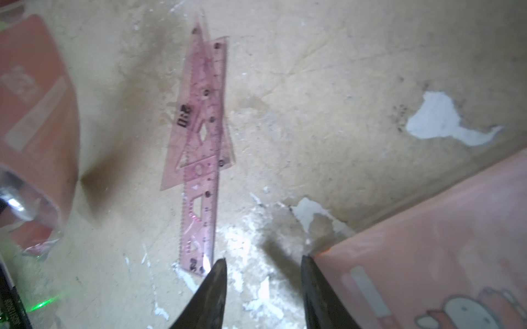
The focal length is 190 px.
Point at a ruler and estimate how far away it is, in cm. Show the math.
Location: (204, 154)
Edges: (179, 262), (223, 38)
Apparent size = sqrt((223 - 179)^2 + (262 - 38)^2) = 228 px
Real size ≈ 16.0 cm
Distance = focal length * real size / apparent size = 190 * 16.0 / 228 = 13.3 cm
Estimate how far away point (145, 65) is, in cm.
16.8
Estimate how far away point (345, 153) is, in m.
0.098
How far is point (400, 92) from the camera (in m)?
0.089
